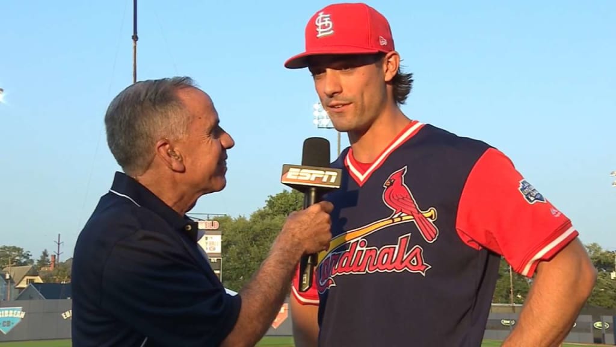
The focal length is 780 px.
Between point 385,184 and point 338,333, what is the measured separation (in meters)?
0.65

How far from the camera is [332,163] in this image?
382 centimetres

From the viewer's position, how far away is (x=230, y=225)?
6362 cm

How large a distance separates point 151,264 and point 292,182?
710mm

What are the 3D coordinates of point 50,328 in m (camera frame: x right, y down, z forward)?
(-10.00, 6.01, 30.31)

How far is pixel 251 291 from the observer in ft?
11.0

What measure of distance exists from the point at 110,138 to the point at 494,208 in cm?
168

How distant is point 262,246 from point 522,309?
2324 inches

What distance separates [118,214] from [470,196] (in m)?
1.39

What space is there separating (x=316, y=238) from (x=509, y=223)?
0.84 meters

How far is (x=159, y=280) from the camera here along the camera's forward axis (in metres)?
3.07

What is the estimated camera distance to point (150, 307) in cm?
306

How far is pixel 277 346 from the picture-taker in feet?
87.8

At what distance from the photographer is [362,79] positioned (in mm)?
3414

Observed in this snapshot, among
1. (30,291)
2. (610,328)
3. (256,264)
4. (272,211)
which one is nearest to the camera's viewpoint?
(610,328)

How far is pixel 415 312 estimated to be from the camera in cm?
300

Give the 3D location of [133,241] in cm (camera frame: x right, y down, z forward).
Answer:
(-68, 27, 306)

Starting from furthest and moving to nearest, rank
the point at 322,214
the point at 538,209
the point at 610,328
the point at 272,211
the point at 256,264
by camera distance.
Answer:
1. the point at 272,211
2. the point at 256,264
3. the point at 610,328
4. the point at 322,214
5. the point at 538,209

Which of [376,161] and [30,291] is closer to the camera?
[376,161]

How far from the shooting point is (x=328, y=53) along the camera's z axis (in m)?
3.33

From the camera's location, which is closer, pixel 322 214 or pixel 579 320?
pixel 322 214

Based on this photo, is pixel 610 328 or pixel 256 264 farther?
pixel 256 264

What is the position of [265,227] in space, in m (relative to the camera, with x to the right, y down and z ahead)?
(-3.42, 4.34, 62.94)
